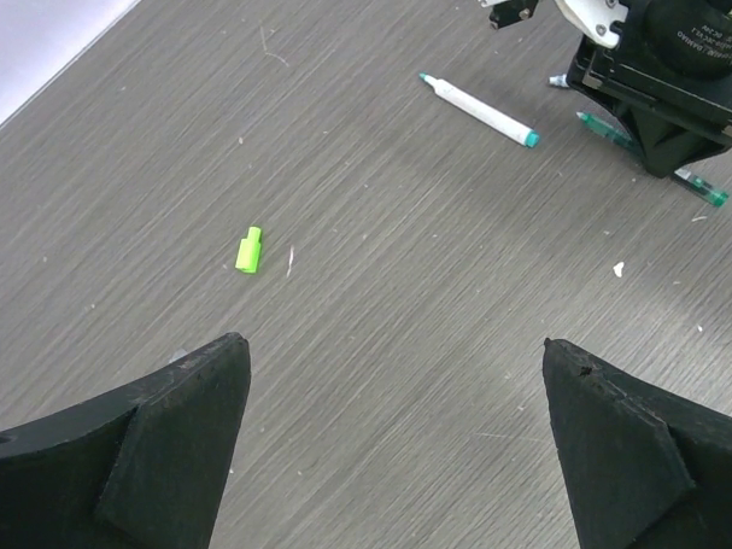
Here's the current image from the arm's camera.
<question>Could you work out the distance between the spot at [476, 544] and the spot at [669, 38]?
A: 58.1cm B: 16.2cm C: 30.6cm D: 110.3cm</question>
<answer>C: 30.6cm</answer>
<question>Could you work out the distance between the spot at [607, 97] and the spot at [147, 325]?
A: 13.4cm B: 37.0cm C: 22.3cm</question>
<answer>B: 37.0cm</answer>
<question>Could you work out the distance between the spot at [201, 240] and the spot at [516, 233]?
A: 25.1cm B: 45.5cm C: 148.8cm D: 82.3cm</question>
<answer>A: 25.1cm</answer>
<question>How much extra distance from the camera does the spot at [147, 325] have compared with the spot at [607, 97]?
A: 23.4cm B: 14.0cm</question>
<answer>B: 14.0cm</answer>
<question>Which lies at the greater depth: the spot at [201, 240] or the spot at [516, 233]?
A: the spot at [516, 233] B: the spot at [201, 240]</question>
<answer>B: the spot at [201, 240]</answer>
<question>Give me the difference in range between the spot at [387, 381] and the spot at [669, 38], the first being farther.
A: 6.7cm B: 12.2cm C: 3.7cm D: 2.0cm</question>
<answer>B: 12.2cm</answer>
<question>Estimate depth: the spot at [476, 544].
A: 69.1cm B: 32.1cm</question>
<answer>B: 32.1cm</answer>
